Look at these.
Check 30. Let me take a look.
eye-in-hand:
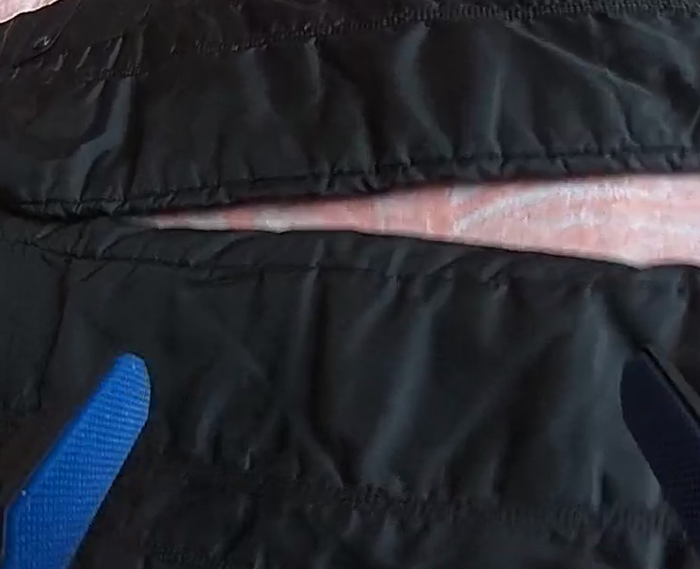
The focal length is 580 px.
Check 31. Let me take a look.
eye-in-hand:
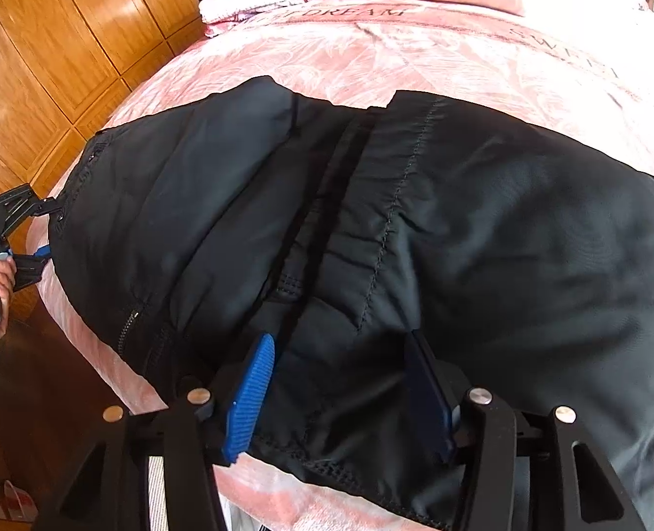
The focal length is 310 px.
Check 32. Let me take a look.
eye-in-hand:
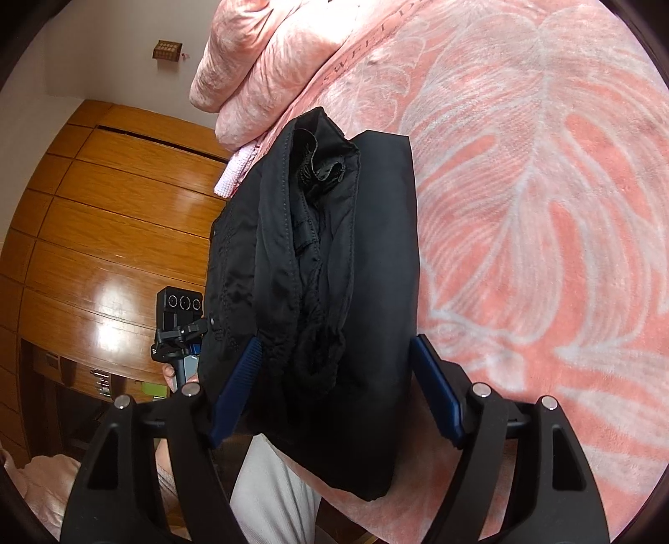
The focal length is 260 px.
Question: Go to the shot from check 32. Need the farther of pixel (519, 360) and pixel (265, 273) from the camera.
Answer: pixel (265, 273)

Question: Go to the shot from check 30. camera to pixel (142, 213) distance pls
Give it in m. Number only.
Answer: 0.282

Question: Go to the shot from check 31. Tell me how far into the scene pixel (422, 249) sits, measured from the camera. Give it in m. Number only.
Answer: 0.117

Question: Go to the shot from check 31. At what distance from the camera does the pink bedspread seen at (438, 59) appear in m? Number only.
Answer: 0.264

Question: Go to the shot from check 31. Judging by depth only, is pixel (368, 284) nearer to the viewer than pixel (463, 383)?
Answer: No.

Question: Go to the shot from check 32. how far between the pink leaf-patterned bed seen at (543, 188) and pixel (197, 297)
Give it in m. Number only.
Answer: 0.465

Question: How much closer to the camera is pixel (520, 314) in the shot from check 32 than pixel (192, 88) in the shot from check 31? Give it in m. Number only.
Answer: 0.284

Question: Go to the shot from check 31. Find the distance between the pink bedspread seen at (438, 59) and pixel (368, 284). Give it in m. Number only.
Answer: 0.299

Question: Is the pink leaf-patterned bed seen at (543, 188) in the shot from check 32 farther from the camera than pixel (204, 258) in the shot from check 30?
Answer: No.

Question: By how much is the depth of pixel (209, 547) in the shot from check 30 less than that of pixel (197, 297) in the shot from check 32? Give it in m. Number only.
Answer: 0.182

